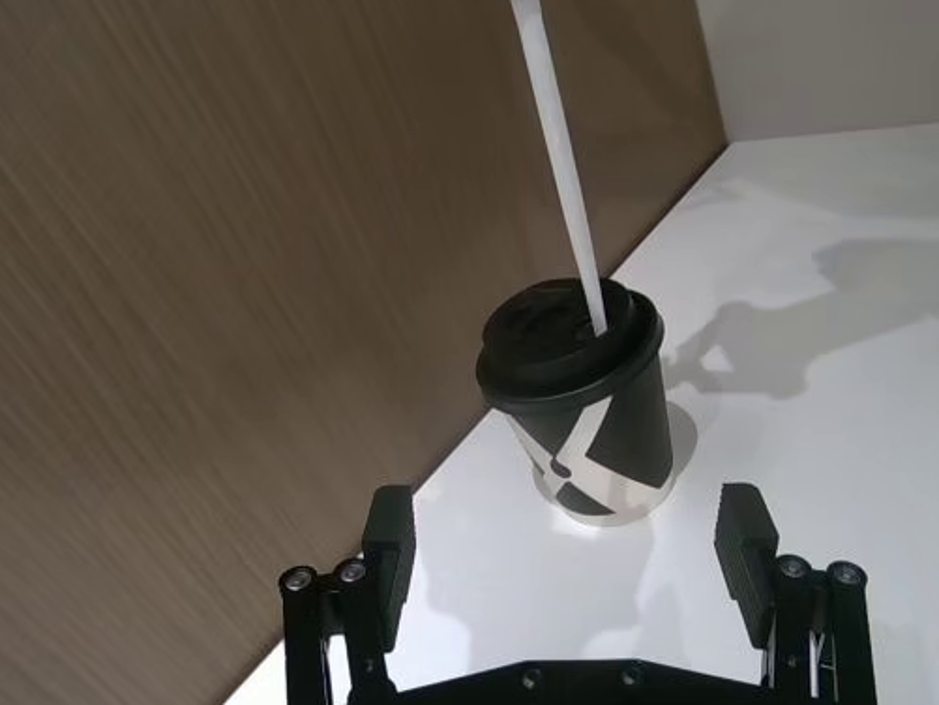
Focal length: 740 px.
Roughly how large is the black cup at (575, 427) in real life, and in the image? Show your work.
Real size ≈ 12.2 cm
Edges: (564, 279), (582, 520)
Size in pixels = √((582 - 564)² + (520 - 279)²) = 242 px
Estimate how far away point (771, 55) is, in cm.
67.9
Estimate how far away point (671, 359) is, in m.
0.478
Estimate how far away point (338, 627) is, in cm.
15.4
